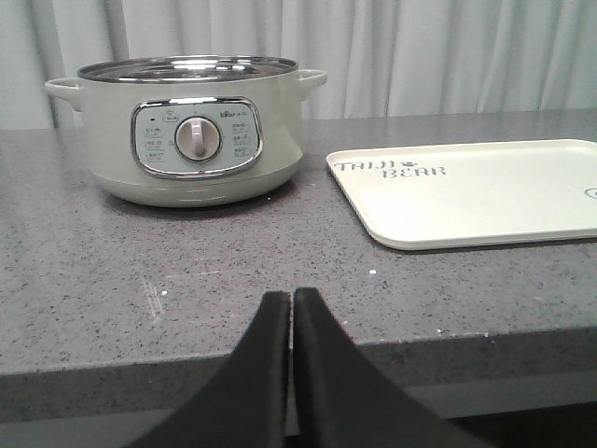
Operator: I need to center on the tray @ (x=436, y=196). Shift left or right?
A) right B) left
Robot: A
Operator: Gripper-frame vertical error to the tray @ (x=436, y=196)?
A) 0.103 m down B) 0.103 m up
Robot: A
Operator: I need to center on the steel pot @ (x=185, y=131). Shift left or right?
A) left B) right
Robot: A
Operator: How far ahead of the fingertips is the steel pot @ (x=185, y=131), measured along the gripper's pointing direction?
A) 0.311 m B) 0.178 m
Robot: A
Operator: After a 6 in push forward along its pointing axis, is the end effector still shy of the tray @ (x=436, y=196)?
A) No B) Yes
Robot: B
